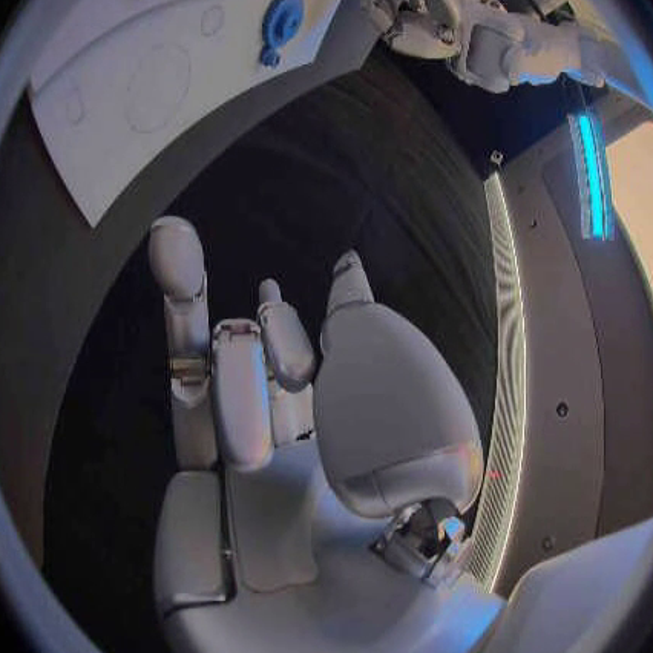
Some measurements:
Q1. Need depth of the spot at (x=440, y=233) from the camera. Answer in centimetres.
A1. About 108.1 cm from the camera.

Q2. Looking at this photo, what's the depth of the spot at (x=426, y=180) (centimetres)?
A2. Somewhere near 114.5 cm.

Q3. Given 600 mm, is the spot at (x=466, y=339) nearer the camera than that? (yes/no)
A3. No.

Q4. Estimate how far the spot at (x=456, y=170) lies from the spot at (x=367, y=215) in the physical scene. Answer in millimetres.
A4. It comes to 1319 mm.

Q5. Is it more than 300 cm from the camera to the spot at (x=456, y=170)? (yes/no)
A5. No.

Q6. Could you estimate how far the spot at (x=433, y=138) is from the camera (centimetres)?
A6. Approximately 136.1 cm.

